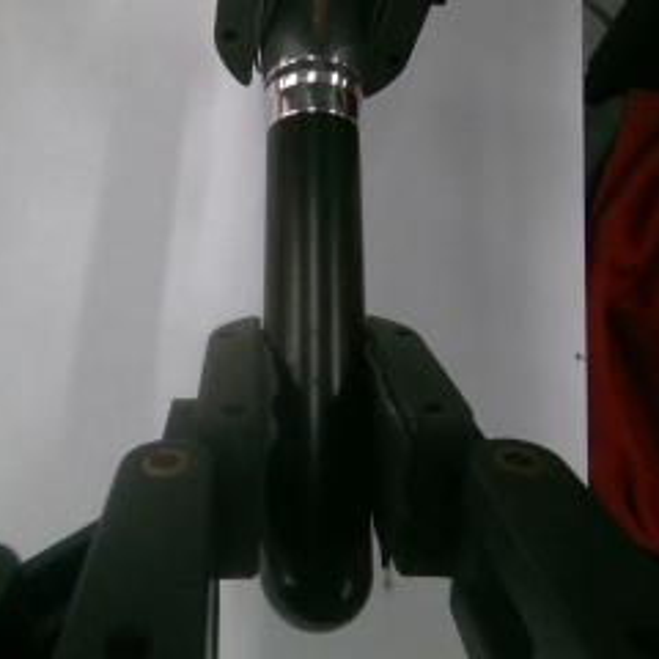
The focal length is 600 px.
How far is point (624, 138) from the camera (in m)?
0.281
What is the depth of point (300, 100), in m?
0.091
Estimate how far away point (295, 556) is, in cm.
8.6
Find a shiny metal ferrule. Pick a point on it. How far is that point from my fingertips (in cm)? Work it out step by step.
Where the fingertips would meet: at (304, 368), depth ≈ 11.4 cm
Shiny metal ferrule: at (311, 86), depth ≈ 9.0 cm
Forward = object depth - fingertip depth = 9.0 - 11.4 = -2.4 cm
Right of the fingertips ≈ -0.1 cm
Down from the fingertips ≈ -4.4 cm
Straight-line distance = sqrt(forward^2 + right^2 + down^2) = sqrt((-2.4)^2 + (-0.1)^2 + (-4.4)^2) = 5.0 cm
